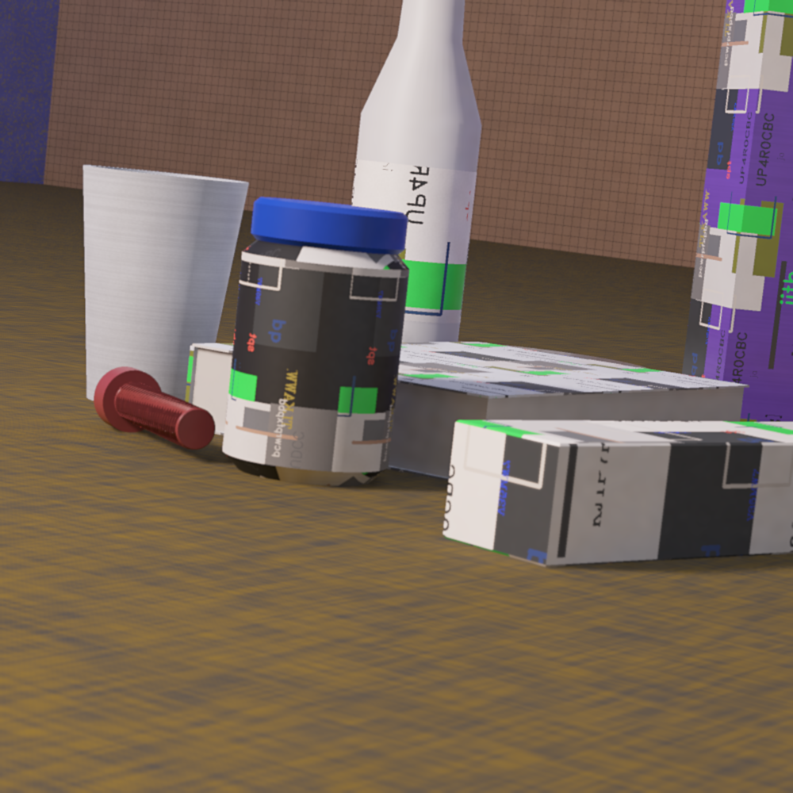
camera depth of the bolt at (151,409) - 0.848 metres
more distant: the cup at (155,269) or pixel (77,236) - Pixel (77,236)
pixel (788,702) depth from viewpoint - 0.535 metres
